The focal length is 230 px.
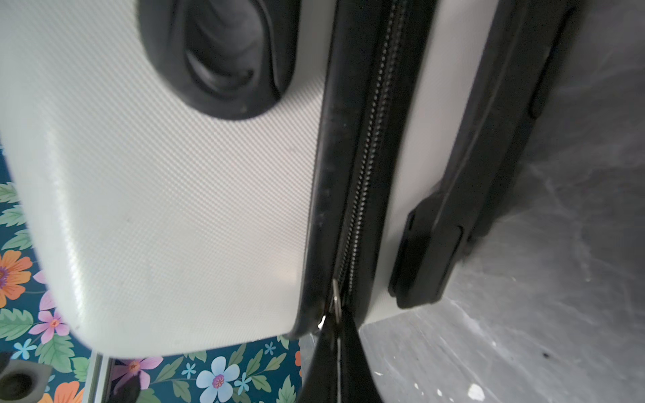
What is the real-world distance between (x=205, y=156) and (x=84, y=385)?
669mm

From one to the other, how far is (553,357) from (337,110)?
159 mm

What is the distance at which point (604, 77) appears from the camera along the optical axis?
102 millimetres

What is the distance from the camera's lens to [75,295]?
0.231ft

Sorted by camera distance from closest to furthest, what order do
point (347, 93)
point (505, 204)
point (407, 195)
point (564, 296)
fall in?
point (347, 93), point (407, 195), point (564, 296), point (505, 204)

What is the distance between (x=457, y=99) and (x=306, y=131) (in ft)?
0.168

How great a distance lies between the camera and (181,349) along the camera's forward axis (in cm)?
9.1

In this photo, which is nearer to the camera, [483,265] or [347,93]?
[347,93]

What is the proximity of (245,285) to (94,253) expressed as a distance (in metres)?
0.045

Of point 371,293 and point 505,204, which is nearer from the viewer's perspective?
point 371,293

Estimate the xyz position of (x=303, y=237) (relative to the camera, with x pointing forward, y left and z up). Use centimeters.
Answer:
(8.3, 1.2, -1.5)

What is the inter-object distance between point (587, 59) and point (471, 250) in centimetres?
11.2

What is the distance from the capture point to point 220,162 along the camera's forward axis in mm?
64

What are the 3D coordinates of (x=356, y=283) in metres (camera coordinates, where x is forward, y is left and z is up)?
(0.093, -0.008, -0.034)

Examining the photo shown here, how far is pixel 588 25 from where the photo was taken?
4.19 inches

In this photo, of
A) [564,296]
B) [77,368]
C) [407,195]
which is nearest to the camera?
[407,195]

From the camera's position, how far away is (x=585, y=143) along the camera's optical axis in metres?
0.107

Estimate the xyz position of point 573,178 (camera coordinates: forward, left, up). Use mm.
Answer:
(111, -116, 7)

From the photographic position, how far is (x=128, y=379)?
47.7 centimetres

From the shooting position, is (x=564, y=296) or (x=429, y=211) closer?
(x=429, y=211)

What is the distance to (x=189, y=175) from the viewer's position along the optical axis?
0.210 feet

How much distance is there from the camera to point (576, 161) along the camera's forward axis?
0.109 metres

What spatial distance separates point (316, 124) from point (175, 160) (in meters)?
0.040
